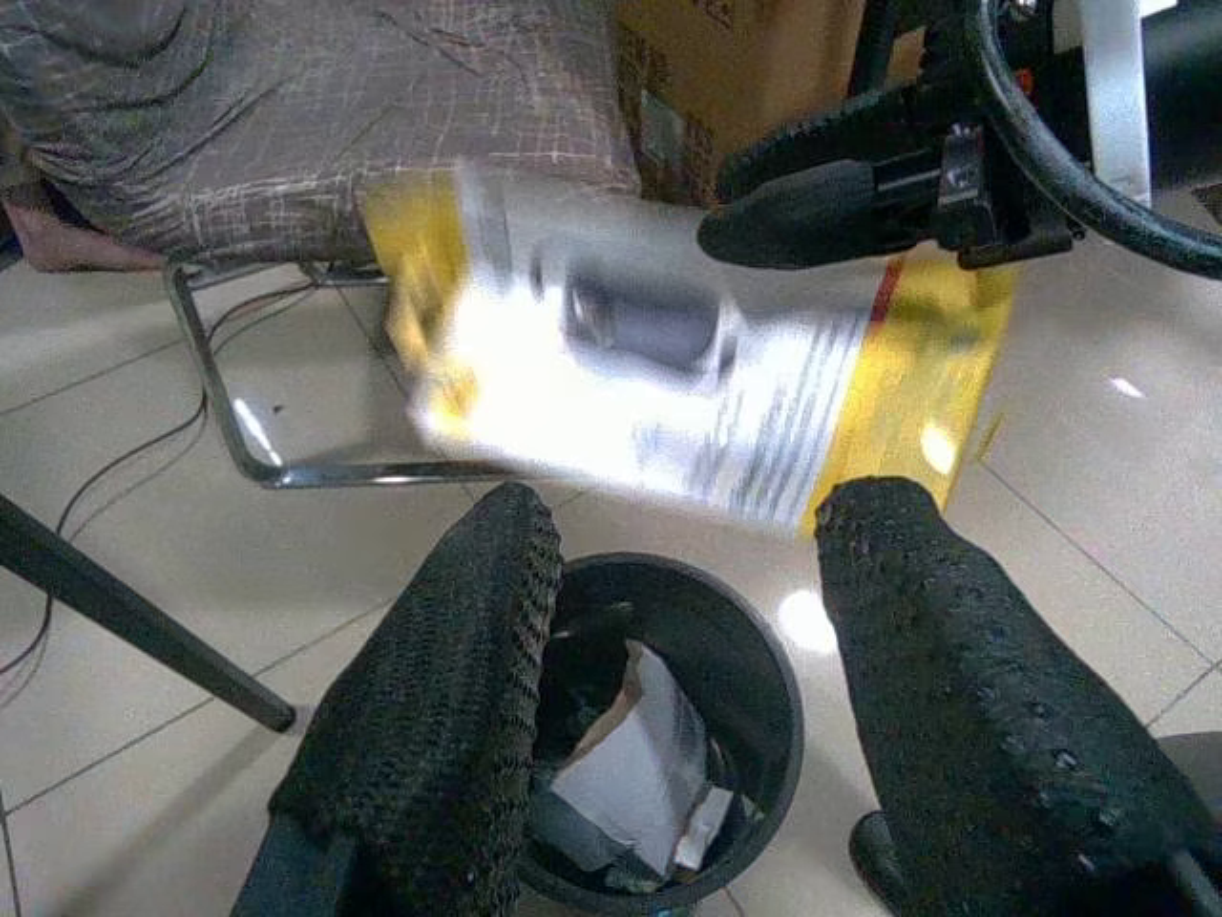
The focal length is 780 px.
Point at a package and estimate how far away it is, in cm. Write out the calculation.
Position in the image: (575, 342)
Opposite edges: (392, 306), (974, 413)
Size in pixels = sqrt((974 - 392)**2 + (413 - 306)**2) = 592 px
True size ~ 19.3 cm
Distance = focal length * true size / size in pixels = 780 * 19.3 / 592 = 25.4 cm
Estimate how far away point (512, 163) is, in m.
0.629
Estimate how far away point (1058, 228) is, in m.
0.176
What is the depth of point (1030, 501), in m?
0.928
